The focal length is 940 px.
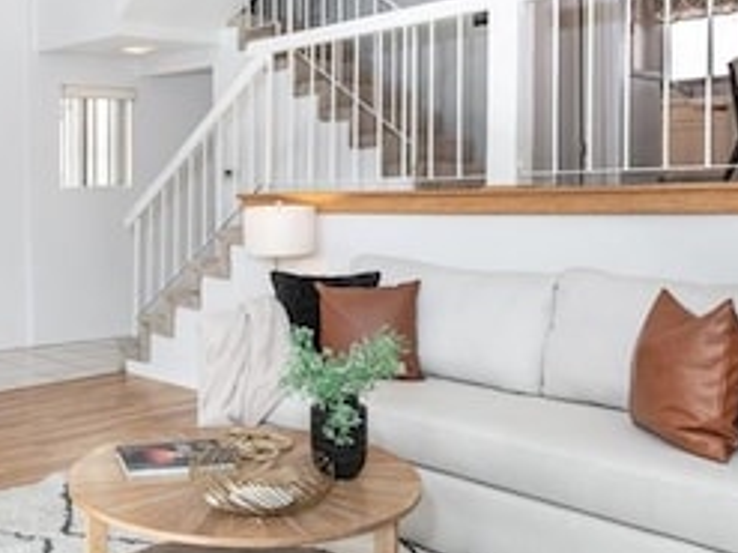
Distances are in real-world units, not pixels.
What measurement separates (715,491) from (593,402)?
2.53ft

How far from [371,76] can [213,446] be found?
15.7 feet

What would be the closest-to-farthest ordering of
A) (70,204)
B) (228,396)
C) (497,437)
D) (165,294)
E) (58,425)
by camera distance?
(497,437), (228,396), (58,425), (165,294), (70,204)

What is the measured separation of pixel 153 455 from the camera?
2.53 metres

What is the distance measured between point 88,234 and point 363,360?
202 inches

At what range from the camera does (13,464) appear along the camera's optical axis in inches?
152

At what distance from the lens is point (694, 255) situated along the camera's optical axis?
368 cm

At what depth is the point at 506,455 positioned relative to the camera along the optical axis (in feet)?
9.81

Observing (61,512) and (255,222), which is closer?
(61,512)

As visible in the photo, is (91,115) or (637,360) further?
(91,115)

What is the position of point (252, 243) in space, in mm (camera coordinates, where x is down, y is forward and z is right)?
(-171, 4883, -618)

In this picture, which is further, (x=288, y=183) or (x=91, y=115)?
(x=91, y=115)

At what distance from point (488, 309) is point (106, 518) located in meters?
1.90

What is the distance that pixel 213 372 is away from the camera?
12.1ft

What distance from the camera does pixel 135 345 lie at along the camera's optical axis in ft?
20.1

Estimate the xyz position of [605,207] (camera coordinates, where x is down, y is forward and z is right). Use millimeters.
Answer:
(-275, 3843, 858)

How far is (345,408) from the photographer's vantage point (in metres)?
2.47

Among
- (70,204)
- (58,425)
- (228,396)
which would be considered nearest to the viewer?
(228,396)

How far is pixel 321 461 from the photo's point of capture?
8.27 ft

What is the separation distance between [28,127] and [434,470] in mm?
4712

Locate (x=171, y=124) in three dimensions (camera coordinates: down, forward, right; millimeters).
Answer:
(-1290, 7743, -1673)

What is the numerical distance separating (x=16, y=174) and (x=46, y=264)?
73cm

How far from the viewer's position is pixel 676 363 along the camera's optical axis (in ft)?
9.56
